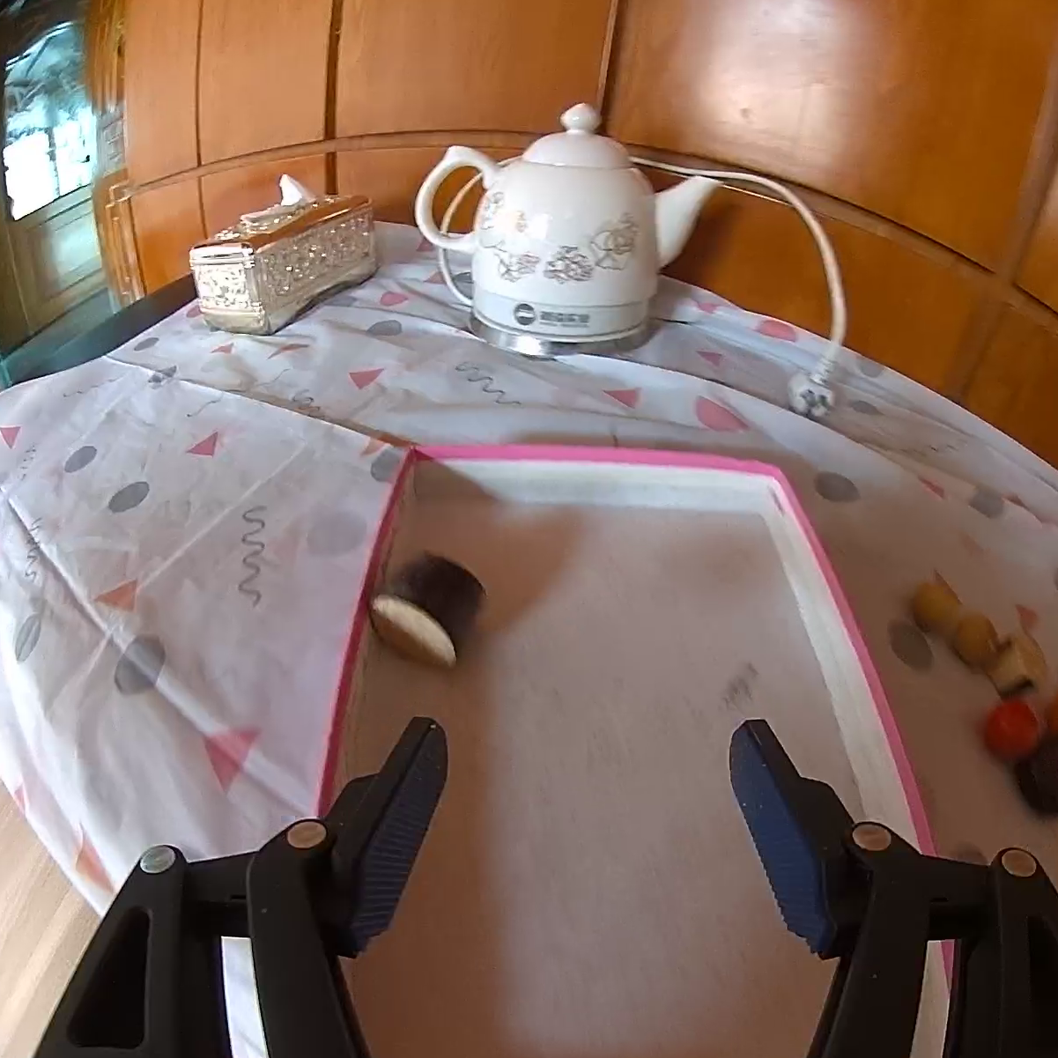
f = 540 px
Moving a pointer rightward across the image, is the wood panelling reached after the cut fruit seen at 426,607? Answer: yes
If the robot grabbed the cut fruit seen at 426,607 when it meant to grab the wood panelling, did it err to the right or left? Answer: left
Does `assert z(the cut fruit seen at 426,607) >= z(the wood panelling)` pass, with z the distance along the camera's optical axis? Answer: no
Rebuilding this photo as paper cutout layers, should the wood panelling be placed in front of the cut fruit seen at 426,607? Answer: no
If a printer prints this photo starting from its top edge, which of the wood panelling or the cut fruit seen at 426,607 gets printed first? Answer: the wood panelling
